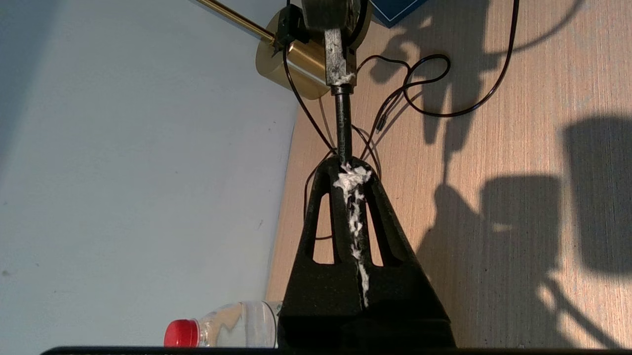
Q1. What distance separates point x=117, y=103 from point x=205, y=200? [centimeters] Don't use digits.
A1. Eighteen centimetres

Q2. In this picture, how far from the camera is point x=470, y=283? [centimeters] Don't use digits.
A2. Thirty centimetres

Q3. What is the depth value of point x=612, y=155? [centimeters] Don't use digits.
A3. Twenty-five centimetres

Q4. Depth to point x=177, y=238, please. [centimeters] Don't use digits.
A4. Forty-six centimetres

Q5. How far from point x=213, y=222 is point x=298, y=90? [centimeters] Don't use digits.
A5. Twenty-five centimetres

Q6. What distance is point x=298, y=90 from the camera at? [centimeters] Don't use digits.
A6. Fifty-three centimetres

